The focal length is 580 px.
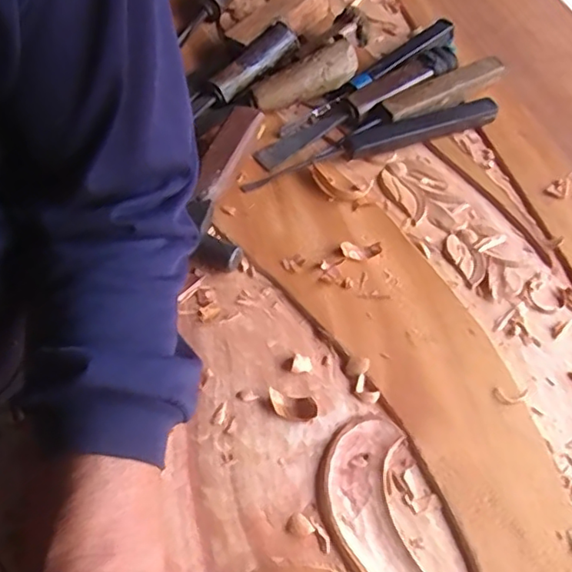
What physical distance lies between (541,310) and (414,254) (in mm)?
101

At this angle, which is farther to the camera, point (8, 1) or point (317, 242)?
point (317, 242)

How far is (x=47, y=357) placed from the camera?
321 mm

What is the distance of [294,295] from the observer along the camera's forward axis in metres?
0.43

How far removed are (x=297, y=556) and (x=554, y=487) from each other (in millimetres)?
163

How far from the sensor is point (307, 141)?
1.703 ft

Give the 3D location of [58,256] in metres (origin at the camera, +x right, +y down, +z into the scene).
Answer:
(-0.135, -0.018, 0.345)

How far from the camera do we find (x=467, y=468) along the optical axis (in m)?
0.36

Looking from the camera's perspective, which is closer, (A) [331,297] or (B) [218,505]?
(B) [218,505]

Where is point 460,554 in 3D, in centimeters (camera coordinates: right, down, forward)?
(10.1, 15.5, 33.5)

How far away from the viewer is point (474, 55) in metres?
0.60

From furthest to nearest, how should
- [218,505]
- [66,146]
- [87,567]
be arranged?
1. [218,505]
2. [66,146]
3. [87,567]

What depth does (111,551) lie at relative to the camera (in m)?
0.28

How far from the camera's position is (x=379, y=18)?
2.104 feet

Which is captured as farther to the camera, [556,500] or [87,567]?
[556,500]

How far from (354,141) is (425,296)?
151mm

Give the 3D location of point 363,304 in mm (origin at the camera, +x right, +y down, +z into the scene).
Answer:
(57, 14, 427)

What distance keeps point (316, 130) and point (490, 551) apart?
1.170 ft

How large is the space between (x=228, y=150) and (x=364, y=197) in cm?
11.9

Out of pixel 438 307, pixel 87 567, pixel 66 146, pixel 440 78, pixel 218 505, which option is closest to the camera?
pixel 87 567

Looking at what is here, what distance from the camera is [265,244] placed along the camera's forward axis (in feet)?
1.50

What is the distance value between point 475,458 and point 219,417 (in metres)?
0.16

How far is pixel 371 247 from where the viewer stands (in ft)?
1.49
